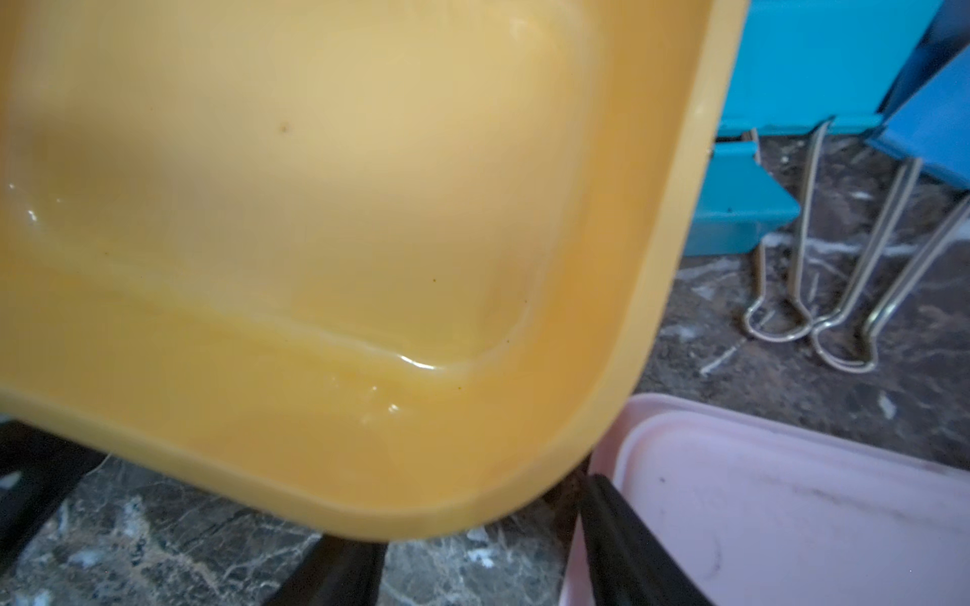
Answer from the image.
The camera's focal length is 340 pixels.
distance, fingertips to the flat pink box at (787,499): 8.0cm
